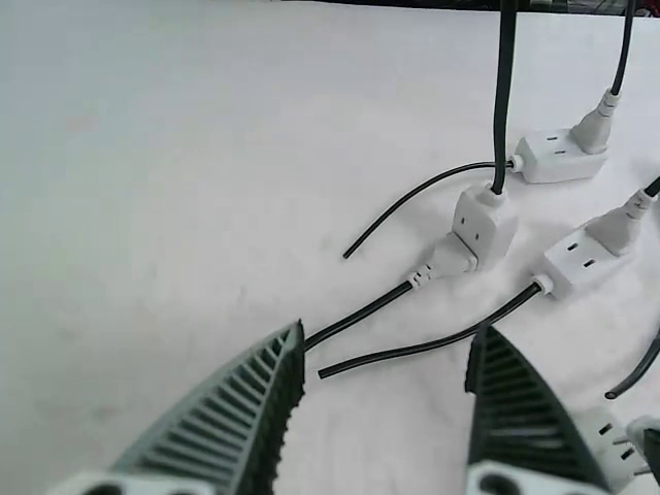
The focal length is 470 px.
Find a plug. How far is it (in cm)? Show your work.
Location: (485, 222)
Endpoints: (461, 239), (513, 206)
Apparent size = sqrt((513 - 461)^2 + (239 - 206)^2) = 62 px
True size ≈ 3.1 cm
Distance = focal length * true size / apparent size = 470 * 3.1 / 62 = 23.5 cm
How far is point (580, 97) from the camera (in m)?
0.282
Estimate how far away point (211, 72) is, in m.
0.291
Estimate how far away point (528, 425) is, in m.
0.085
